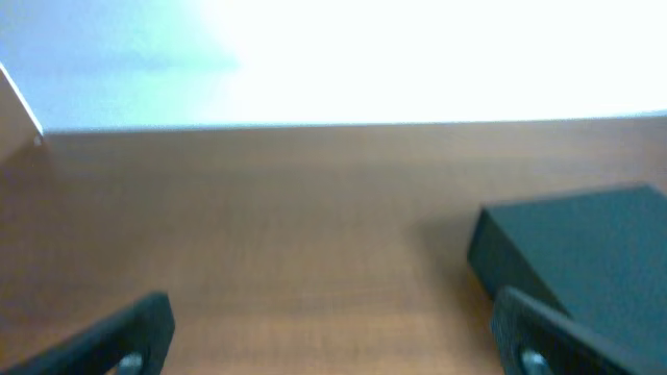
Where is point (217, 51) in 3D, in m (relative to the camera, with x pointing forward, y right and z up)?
(0.595, -0.207, 0.242)

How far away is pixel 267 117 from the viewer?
2.224ft

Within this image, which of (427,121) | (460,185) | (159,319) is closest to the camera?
(159,319)

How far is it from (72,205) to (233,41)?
36.1 centimetres

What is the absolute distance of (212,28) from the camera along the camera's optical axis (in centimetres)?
57.0

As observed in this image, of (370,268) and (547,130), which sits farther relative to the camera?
(547,130)

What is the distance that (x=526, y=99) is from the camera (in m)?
0.672

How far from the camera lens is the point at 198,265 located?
398mm

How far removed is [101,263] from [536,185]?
600mm

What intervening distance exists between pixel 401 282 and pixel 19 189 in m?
0.582

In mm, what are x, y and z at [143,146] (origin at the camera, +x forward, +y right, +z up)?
(606, -344, 76)

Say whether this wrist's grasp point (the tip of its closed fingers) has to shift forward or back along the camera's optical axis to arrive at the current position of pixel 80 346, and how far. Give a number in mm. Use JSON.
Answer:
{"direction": "back", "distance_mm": 32}

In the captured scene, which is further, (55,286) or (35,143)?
(35,143)

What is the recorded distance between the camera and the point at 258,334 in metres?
0.331

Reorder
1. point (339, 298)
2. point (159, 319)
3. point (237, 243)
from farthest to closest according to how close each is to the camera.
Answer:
point (237, 243) → point (339, 298) → point (159, 319)

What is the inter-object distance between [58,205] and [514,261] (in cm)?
59.0

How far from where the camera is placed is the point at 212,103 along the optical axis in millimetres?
654

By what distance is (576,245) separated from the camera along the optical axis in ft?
1.006

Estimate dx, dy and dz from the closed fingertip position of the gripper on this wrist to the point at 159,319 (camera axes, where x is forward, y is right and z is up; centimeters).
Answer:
(-0.6, -4.5, -0.1)

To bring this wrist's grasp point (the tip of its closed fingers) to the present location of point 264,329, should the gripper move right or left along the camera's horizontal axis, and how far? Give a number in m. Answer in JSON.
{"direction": "left", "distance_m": 0.069}

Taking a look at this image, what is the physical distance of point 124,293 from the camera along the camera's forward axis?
0.368 meters

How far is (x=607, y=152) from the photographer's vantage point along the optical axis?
0.577 meters

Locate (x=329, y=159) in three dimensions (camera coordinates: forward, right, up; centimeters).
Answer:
(56.5, -0.7, 4.7)

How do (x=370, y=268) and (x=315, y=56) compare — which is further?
(x=315, y=56)

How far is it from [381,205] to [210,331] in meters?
0.265

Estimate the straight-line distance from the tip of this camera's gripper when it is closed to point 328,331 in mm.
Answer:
261

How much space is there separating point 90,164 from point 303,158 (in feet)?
1.179
